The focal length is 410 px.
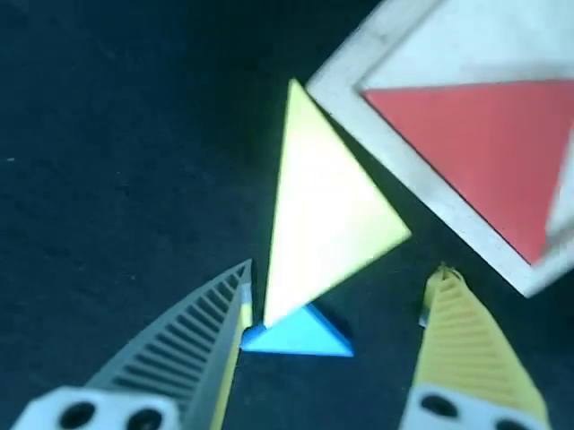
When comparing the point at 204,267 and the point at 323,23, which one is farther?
the point at 204,267

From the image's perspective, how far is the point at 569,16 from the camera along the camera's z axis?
0.115m

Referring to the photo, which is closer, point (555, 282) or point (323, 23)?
point (323, 23)

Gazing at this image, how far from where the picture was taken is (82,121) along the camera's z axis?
0.127 meters

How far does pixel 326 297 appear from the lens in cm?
16.1

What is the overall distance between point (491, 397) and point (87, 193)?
127mm

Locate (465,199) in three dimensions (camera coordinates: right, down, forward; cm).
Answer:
(6.5, -0.4, 14.1)

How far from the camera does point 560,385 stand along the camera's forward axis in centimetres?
18.7

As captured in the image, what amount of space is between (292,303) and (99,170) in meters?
0.082

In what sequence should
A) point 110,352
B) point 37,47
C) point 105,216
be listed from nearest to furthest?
point 37,47, point 105,216, point 110,352

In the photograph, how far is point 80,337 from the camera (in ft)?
0.548

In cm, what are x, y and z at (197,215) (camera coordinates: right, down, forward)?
(-2.8, 0.2, 14.3)

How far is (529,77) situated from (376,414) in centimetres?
15.4

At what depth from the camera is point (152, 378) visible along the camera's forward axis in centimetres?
8.0

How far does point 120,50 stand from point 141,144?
2.8cm

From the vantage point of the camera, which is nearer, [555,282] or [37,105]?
[37,105]

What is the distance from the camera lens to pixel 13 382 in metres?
0.177

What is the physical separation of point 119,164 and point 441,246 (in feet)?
0.385

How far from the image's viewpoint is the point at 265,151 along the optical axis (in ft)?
0.438

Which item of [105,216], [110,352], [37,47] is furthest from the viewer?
[110,352]

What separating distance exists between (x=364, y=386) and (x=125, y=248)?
0.392ft

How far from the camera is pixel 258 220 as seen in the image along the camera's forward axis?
14.5 cm

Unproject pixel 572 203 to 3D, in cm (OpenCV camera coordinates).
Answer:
(10.2, -0.2, 14.1)
